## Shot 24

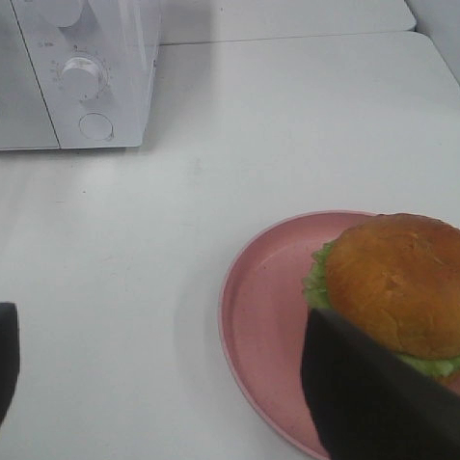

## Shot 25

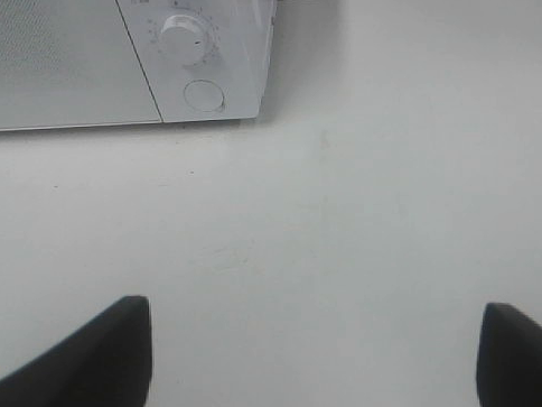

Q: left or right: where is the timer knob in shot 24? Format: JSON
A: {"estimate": "left"}
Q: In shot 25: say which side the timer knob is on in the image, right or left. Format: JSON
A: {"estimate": "left"}
